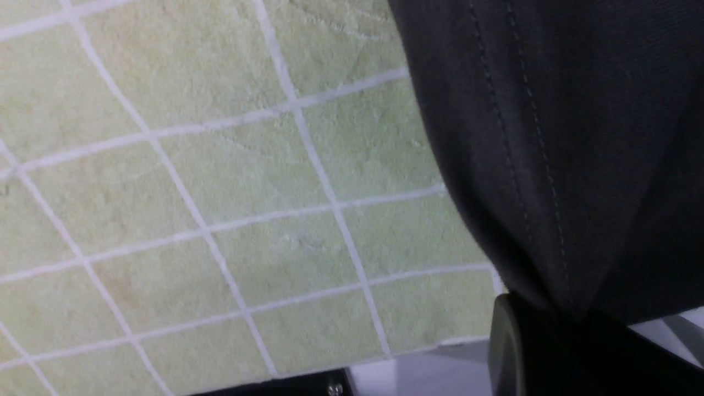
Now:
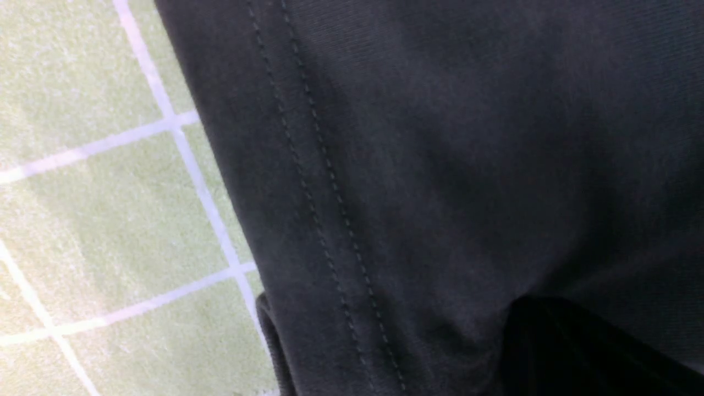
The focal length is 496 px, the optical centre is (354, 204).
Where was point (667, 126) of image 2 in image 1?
out of view
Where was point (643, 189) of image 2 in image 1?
out of view
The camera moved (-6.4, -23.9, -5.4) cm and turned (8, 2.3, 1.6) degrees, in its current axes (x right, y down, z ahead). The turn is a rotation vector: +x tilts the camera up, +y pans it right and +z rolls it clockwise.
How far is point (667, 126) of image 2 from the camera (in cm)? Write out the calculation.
Match in image 1: out of view, so can't triangulate
Depth ~ 10.1 cm
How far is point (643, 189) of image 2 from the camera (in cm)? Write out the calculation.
Match in image 1: out of view, so can't triangulate
Depth ~ 10.4 cm
